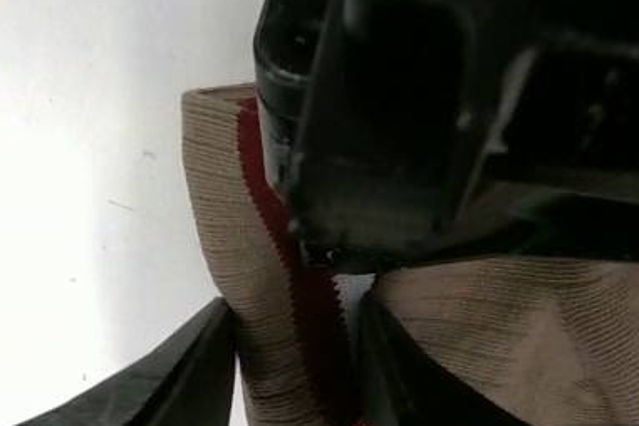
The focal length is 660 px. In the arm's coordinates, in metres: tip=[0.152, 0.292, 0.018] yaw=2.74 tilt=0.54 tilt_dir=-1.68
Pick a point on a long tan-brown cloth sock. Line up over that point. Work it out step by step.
Long tan-brown cloth sock: pixel (569, 342)
Going straight down, the gripper lands at: (297, 311)
Error right in the image ≈ 0.059 m
Error up in the image ≈ -0.001 m
Image right, in the arm's axes = (cos(yaw), sin(yaw)) = (cos(2.74), sin(2.74)) = (-0.920, 0.391)
Image up, in the arm's axes = (-sin(yaw), cos(yaw)) = (-0.391, -0.920)
Move = error right * image right + error up * image up = 0.059 * (-0.920, 0.391) + (-0.001) * (-0.391, -0.920) = (-0.054, 0.024) m
Goal = tip + move = (0.152, 0.292) + (-0.054, 0.024) = (0.098, 0.316) m
Distance to move = sqrt((-0.054)^2 + 0.024^2) = 0.059 m
Lined up before the move (within 0.02 m)? 0.059 >= 0.02, so no
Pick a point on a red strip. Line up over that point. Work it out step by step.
Red strip: pixel (316, 301)
Going straight down, the gripper lands at: (297, 311)
Error right in the image ≈ 0.007 m
Error up in the image ≈ 0.009 m
Image right, in the arm's axes = (cos(yaw), sin(yaw)) = (cos(2.74), sin(2.74)) = (-0.920, 0.391)
Image up, in the arm's axes = (-sin(yaw), cos(yaw)) = (-0.391, -0.920)
Move = error right * image right + error up * image up = 0.007 * (-0.920, 0.391) + 0.009 * (-0.391, -0.920) = (-0.010, -0.006) m
Goal = tip + move = (0.152, 0.292) + (-0.010, -0.006) = (0.142, 0.286) m
Distance to move = sqrt((-0.010)^2 + (-0.006)^2) = 0.012 m
Lined up before the move (within 0.02 m)? 0.012 < 0.02, so yes
